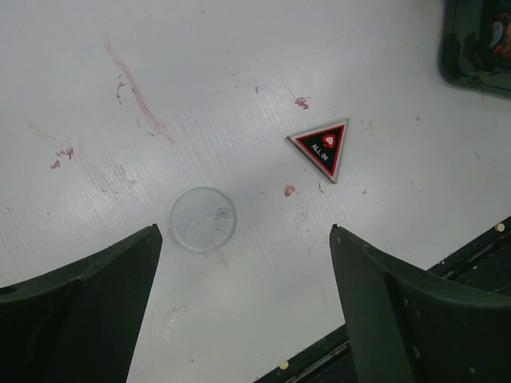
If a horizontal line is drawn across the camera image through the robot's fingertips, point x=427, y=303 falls below it.
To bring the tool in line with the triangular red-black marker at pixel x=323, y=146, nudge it right.
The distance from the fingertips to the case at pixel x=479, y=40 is 12.7 in.
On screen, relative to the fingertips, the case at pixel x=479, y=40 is higher.
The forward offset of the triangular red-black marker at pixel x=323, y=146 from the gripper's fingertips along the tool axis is 6.4 in.
